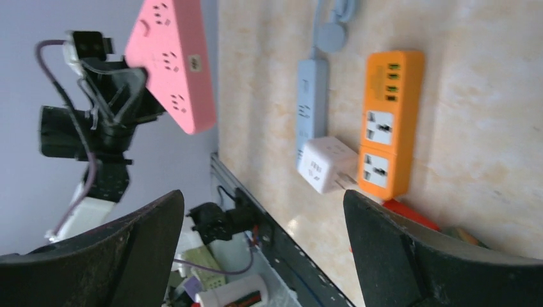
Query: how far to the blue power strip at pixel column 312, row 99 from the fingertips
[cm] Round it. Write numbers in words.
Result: twenty-seven centimetres
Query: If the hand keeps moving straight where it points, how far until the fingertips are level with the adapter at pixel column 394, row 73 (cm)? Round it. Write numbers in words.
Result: sixteen centimetres
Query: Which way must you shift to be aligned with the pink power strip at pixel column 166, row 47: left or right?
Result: left
